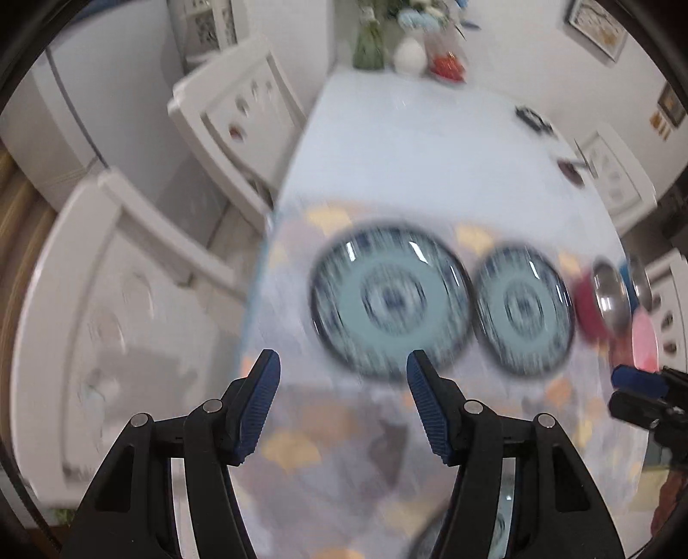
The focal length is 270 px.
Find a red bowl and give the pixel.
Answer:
[591,310]

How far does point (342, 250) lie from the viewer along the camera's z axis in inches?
12.43

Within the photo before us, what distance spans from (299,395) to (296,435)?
0.139 ft

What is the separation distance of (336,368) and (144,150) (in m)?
0.79

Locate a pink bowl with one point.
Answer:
[645, 344]

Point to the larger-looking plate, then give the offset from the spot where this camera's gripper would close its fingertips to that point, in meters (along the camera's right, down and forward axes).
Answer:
[389,301], offset (0.052, -0.020, 0.162)

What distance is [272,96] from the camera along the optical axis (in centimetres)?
43.6

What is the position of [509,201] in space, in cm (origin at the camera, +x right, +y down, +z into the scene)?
(29.1, -15.2, 38.1)

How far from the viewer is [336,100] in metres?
0.50

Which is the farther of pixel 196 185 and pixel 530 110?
pixel 196 185

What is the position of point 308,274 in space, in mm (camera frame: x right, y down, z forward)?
(-40, -16, 300)

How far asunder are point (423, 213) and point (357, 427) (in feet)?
0.94

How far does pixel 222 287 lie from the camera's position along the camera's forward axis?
0.33m

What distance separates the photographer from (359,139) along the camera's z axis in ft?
1.40

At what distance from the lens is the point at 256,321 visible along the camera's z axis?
0.28 meters

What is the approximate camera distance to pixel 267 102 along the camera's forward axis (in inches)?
16.68

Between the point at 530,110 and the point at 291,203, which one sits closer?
the point at 291,203

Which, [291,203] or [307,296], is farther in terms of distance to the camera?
[291,203]

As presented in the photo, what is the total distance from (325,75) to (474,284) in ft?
2.17

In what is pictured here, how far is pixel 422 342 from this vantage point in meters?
0.28

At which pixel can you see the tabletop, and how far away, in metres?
[430, 142], 0.436 metres
